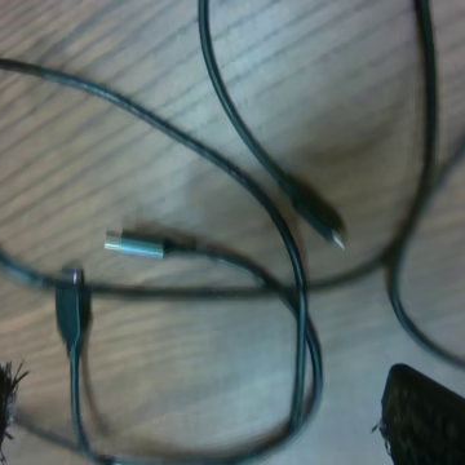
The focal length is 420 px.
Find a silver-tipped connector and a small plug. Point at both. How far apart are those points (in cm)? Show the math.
Silver-tipped connector: pixel (127, 243), depth ≈ 21.5 cm
Small plug: pixel (72, 301), depth ≈ 22.9 cm
Difference across the image ≈ 4.6 cm
Depth difference = 22.9 - 21.5 = 1.4 cm
Total distance = sqrt(difference across the image^2 + depth difference^2) = sqrt(4.6^2 + 1.4^2) = 4.8 cm
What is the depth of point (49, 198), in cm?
21.8
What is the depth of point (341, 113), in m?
0.18
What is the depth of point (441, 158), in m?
0.18
